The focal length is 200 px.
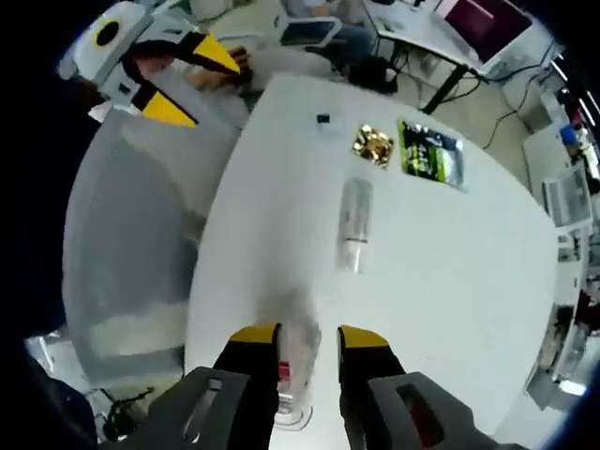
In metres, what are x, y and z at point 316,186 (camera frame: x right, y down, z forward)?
(0.006, -0.071, 0.283)

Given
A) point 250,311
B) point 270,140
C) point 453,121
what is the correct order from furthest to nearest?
point 453,121 → point 270,140 → point 250,311

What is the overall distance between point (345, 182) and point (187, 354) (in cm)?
38.3

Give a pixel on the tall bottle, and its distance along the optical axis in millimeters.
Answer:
[300,361], 251 millimeters

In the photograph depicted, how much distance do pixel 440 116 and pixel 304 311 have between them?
70.79 inches

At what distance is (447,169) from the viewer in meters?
0.30

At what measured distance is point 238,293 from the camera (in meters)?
0.26

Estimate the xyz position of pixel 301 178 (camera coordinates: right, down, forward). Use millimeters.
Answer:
(-16, -82, 283)

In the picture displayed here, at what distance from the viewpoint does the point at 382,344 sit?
8.0 cm

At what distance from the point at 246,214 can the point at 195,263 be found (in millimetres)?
112

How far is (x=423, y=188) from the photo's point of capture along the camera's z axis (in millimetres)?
291

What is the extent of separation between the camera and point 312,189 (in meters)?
0.28

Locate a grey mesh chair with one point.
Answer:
(141,234)

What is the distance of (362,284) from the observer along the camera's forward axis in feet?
0.88

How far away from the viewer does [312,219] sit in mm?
277

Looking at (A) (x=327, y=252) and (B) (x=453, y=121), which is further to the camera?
(B) (x=453, y=121)

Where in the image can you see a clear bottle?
[354,225]

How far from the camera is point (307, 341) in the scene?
0.26 metres

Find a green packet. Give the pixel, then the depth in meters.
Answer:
[431,150], 0.299 meters

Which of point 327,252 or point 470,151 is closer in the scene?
point 327,252

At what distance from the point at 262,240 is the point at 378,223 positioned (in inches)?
6.62
